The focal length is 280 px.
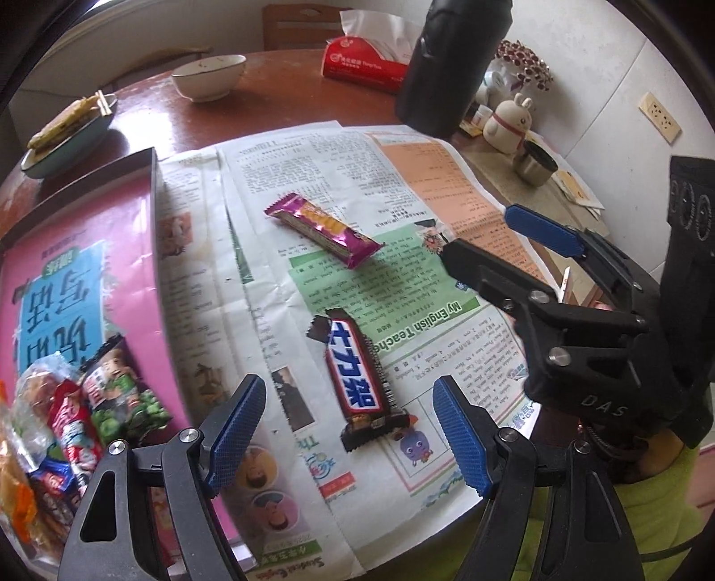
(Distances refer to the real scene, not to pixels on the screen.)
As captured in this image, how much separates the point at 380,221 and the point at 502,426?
187mm

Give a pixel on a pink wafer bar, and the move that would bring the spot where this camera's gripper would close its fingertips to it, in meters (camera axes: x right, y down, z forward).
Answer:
(324,228), offset (-0.018, -0.087, 0.050)

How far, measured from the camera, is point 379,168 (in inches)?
9.89

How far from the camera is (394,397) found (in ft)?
0.530

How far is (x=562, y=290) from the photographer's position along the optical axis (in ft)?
0.639

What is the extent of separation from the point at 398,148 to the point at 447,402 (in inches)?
10.87

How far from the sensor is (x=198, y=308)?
0.519ft

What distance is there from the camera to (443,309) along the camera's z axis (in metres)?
0.197

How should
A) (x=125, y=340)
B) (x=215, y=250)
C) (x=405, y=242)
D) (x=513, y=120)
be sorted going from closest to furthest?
1. (x=125, y=340)
2. (x=215, y=250)
3. (x=405, y=242)
4. (x=513, y=120)

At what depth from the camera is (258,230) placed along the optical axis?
0.193 m

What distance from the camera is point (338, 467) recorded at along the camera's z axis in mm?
137

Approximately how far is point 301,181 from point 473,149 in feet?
0.926

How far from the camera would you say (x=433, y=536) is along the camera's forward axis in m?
0.124

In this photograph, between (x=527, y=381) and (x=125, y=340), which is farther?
(x=125, y=340)

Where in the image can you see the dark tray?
[151,186]

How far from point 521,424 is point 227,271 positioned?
24.3 cm

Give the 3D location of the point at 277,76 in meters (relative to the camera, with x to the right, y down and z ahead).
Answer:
(-0.132, -0.404, 0.347)

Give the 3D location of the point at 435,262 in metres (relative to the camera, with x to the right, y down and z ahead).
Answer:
(0.067, -0.035, 0.213)

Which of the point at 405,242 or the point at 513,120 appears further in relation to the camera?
the point at 513,120
